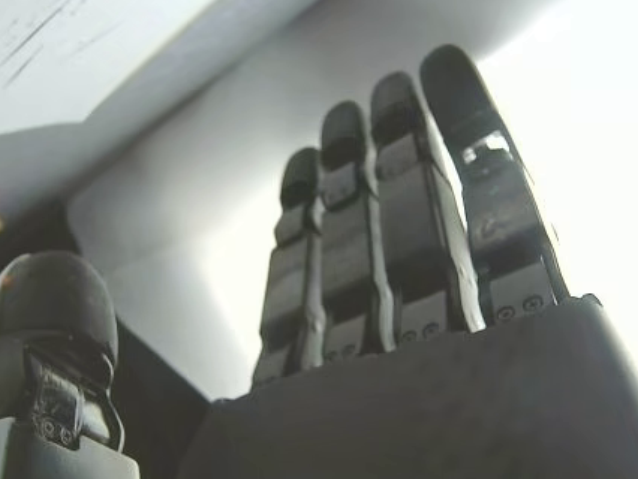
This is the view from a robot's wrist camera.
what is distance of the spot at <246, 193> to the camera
18.2 in
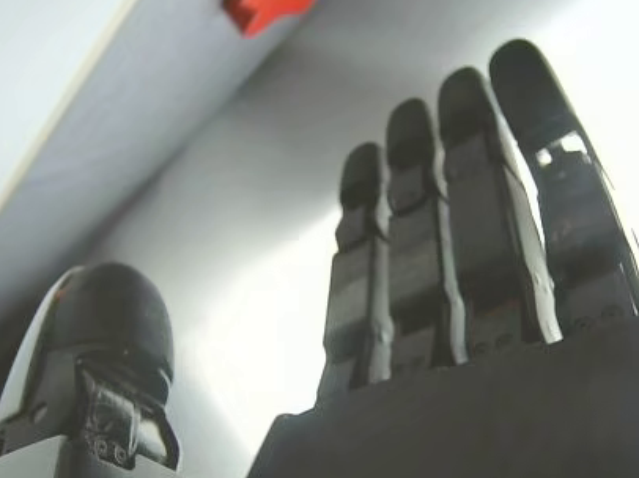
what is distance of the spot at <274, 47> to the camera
13.3 in
